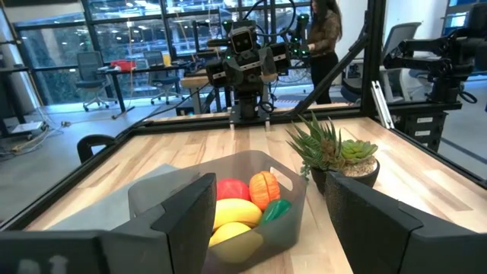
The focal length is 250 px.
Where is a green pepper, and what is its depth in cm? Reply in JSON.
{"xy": [279, 205], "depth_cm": 30.0}
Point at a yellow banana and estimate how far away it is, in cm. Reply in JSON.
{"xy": [236, 209], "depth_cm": 29.8}
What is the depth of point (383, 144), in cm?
55.6
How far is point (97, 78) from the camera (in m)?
4.365
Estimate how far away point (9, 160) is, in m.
2.945
